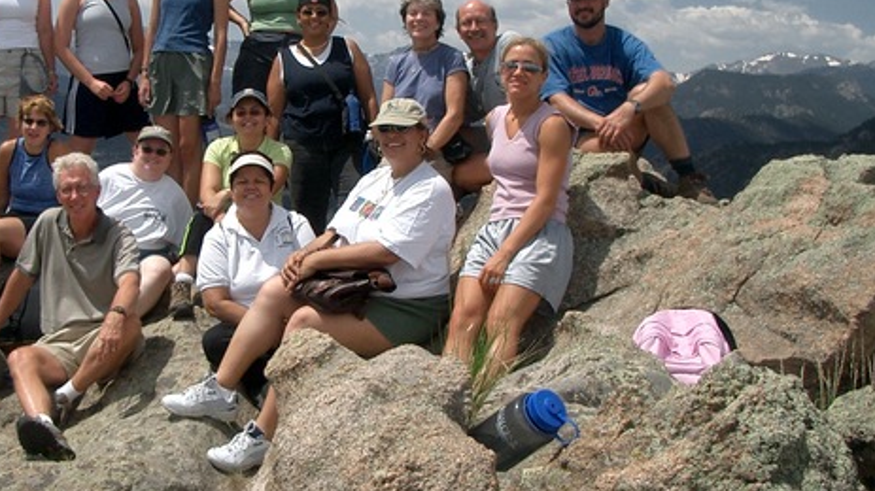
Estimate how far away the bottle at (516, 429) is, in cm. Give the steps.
Edge pixels: (475, 440), (562, 398)
Physical size: about 16.5 cm
Size in the image = sqrt((562 - 475)^2 + (440 - 398)^2) = 97 px
Focal length: about 1220 px
Distance = focal length * physical size / size in the image = 1220 * 16.5 / 97 = 207.5 cm
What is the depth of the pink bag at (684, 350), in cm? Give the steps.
Edge pixels: (655, 312), (716, 365)
Physical size: about 23.3 cm
Size in the image = sqrt((716 - 655)^2 + (365 - 312)^2) = 81 px
Distance = focal length * physical size / size in the image = 1220 * 23.3 / 81 = 350.9 cm
